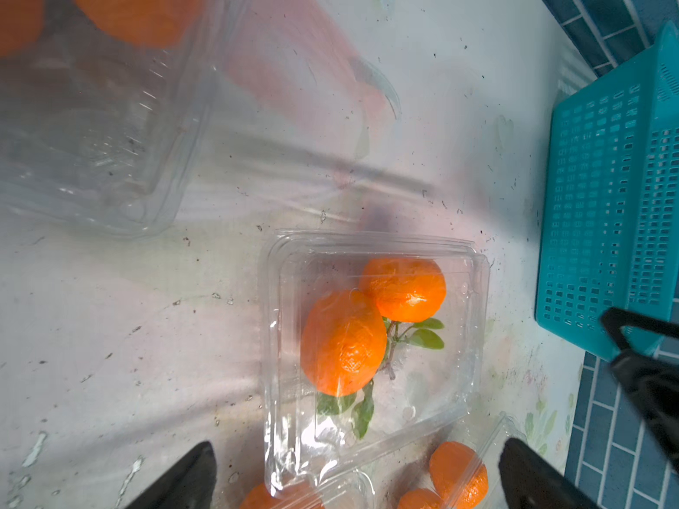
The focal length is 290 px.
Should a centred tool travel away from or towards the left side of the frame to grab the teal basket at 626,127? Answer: away from
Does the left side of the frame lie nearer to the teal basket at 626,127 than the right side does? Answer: no
